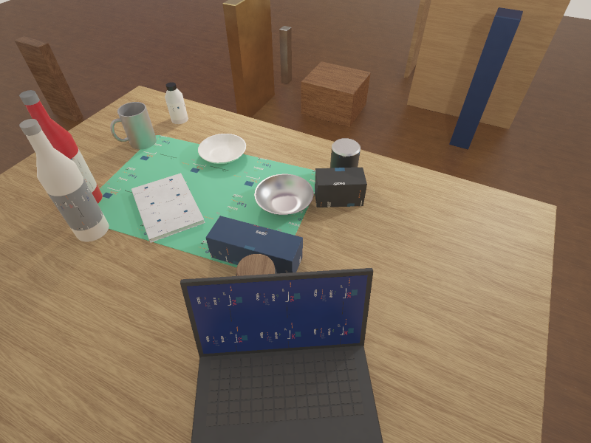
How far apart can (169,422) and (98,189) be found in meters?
0.62

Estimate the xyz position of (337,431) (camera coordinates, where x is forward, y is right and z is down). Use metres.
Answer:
(0.622, 0.069, 0.342)

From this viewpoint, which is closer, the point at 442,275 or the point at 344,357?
the point at 344,357

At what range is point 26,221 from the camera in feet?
3.13

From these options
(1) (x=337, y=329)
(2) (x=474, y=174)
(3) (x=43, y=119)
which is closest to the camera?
(1) (x=337, y=329)

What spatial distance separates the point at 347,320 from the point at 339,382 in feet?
0.36

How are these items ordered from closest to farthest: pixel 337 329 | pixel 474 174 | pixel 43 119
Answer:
1. pixel 337 329
2. pixel 43 119
3. pixel 474 174

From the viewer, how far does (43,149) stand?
0.74 m

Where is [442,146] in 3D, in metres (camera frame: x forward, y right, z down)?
(2.464, 0.951, -0.484)

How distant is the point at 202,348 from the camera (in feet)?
2.28

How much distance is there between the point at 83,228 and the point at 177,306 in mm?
302

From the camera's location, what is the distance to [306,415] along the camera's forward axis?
0.64m

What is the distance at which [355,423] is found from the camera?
630mm

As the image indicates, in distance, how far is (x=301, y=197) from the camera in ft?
3.26

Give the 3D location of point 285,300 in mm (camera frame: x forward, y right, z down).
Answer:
(638, -17, 131)

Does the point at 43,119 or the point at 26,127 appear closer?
the point at 26,127

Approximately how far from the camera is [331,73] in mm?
2612

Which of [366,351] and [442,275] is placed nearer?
[366,351]

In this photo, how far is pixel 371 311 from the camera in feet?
2.56

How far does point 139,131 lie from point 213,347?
708 mm

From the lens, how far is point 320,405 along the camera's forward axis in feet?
2.13

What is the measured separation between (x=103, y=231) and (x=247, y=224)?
0.36 metres

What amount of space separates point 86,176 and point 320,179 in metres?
0.57
